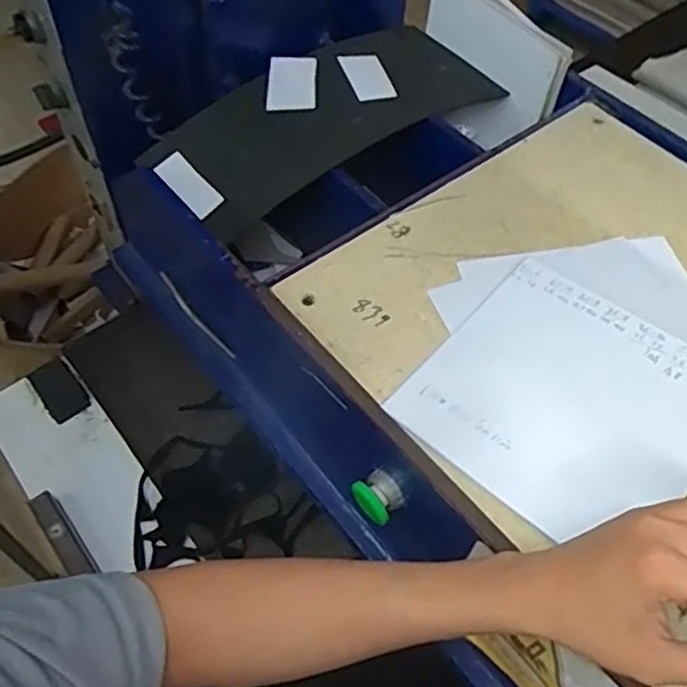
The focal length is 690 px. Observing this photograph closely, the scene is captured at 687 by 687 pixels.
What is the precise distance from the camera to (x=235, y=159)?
27.85 inches

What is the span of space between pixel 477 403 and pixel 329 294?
6.00 inches

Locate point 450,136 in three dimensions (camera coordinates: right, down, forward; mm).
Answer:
(110, -214, 711)

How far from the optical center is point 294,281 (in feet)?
1.893

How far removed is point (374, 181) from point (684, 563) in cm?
49.1

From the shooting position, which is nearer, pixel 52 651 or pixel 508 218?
pixel 52 651

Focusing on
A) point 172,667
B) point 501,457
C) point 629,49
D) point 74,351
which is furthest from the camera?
point 629,49

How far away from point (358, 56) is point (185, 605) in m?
0.603

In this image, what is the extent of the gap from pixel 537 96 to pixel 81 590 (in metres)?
0.683

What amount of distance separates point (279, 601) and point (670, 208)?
497 mm

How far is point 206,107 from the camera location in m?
0.728

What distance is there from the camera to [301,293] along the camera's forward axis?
1.871 ft

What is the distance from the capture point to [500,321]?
0.551 m

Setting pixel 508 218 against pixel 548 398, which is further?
pixel 508 218

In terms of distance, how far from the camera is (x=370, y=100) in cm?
74.0

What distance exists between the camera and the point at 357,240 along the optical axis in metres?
0.605

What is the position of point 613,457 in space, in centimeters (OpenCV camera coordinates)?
(18.9, 8.0, 48.2)

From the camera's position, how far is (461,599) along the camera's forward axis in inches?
15.90

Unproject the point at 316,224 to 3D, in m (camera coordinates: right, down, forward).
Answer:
(-0.026, -0.117, 0.676)

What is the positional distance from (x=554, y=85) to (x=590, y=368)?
378 millimetres

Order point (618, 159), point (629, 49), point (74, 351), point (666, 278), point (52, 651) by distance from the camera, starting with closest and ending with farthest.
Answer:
point (52, 651)
point (666, 278)
point (618, 159)
point (74, 351)
point (629, 49)

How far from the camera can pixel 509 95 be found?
0.804 m

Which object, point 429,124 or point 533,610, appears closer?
point 533,610
